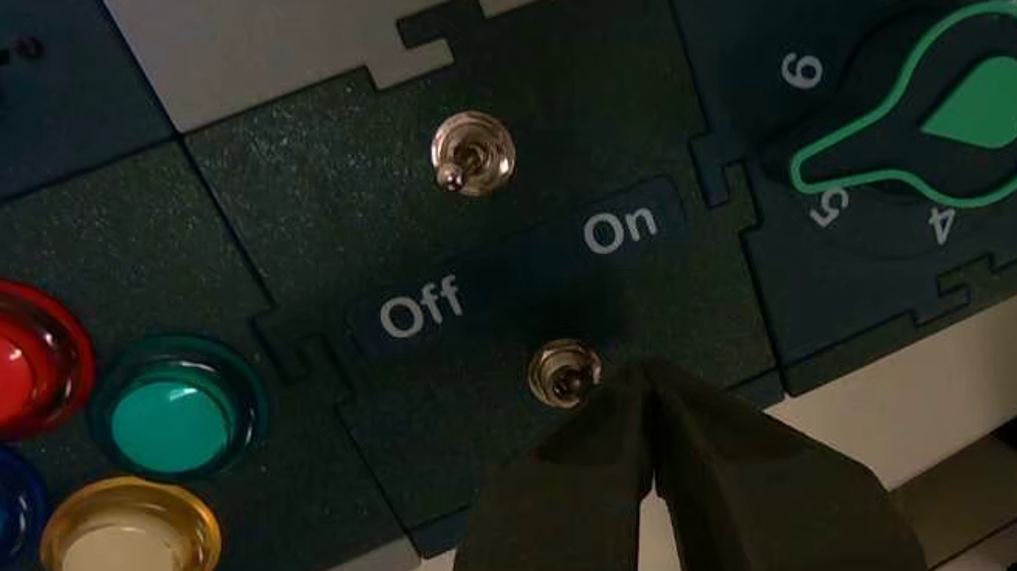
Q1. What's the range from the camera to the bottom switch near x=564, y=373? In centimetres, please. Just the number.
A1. 15.5

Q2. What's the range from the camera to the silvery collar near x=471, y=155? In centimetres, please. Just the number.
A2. 13.9

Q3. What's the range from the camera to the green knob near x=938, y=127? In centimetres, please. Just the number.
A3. 13.8

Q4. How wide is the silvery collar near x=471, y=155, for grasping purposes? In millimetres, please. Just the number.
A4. 17

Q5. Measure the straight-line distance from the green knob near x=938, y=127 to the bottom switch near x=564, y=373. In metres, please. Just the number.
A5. 0.096

